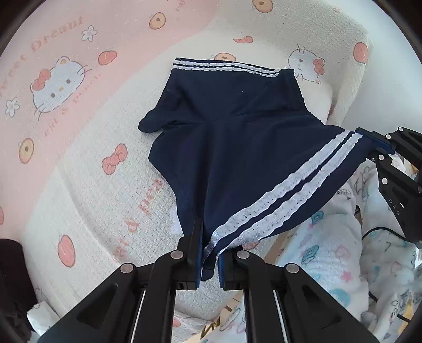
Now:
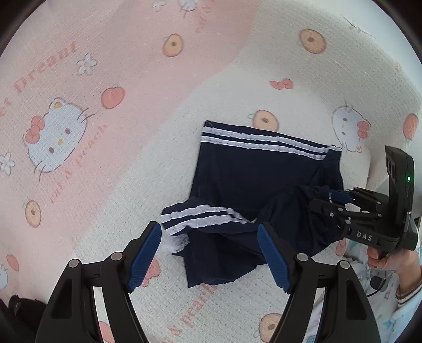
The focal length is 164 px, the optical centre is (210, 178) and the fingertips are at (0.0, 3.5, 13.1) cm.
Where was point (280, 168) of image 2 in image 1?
[234, 80]
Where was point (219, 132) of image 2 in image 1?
[186, 63]
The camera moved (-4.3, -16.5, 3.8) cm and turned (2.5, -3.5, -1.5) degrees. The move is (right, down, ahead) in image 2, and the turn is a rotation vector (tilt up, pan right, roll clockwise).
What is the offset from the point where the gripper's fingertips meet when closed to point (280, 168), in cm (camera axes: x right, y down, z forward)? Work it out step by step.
In image 1: (234, 80)
Lens distortion: too large to triangulate
Depth by eye ≈ 24.5 cm
Right of the camera ≈ 11.3 cm
Down from the camera ≈ -1.7 cm
From the fingertips = (right, down, depth) - fingertips = (11.3, -1.7, 24.5) - (0.0, 3.5, 13.1) = (11.3, -5.2, 11.4) cm
Is that point where the fingertips would close? no
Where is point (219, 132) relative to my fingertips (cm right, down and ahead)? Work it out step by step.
In image 1: (186, 63)
Lens distortion: too large to triangulate
Depth by eye ≈ 26.8 cm
Right of the camera ≈ 1.6 cm
Down from the camera ≈ -7.9 cm
From the fingertips = (right, down, depth) - fingertips = (1.6, -7.9, 26.8) - (0.0, 3.5, 13.1) = (1.6, -11.4, 13.7) cm
Is that point where the fingertips would close? no
